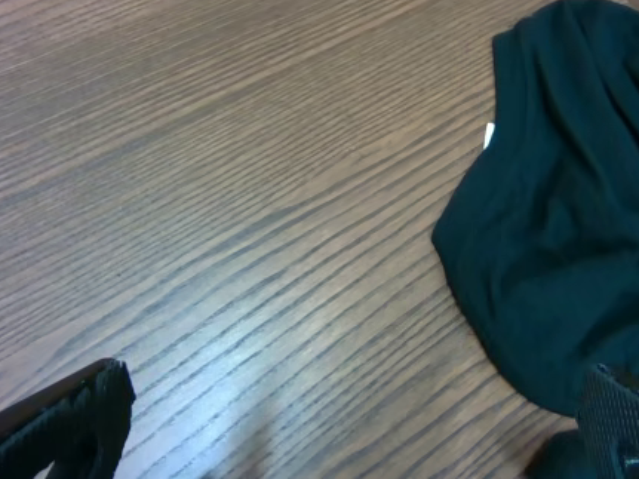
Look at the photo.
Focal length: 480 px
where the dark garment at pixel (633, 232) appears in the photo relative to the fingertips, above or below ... above
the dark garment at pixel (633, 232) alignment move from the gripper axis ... right: 16 cm, down: 5 cm
